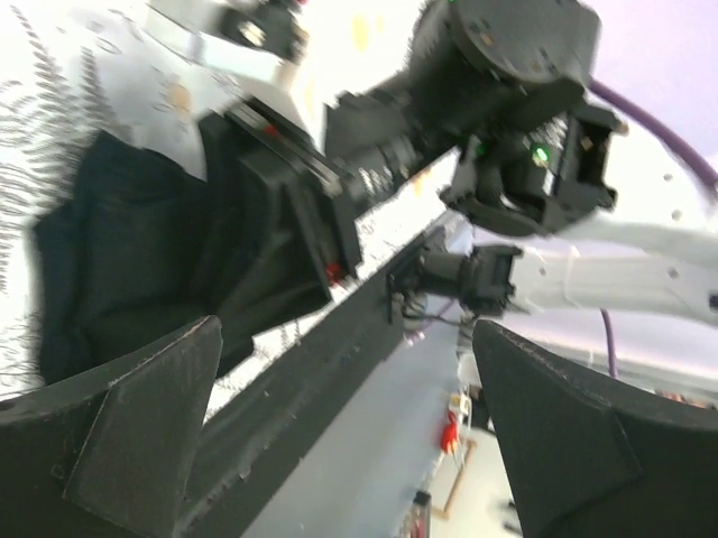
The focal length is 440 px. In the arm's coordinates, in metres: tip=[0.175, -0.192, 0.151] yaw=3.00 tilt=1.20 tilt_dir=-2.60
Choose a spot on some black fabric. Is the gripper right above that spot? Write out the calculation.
Black fabric: at (130, 263)
Going straight down, the gripper lands at: (115, 282)
Offset right in the image ≈ 0.008 m
Offset up in the image ≈ 0.007 m
Image right, in the arm's axes = (cos(yaw), sin(yaw)) = (cos(3.00), sin(3.00)) = (-0.990, 0.141)
Image up, in the arm's axes = (-sin(yaw), cos(yaw)) = (-0.141, -0.990)
Move = offset right × image right + offset up × image up = 0.008 × (-0.990, 0.141) + 0.007 × (-0.141, -0.990) = (-0.009, -0.006) m
New position = tip + move = (0.175, -0.192) + (-0.009, -0.006) = (0.166, -0.198) m
Distance to move = √((-0.009)² + (-0.006)²) = 0.011 m
Lined up (within 0.02 m)? 0.011 < 0.02, so yes
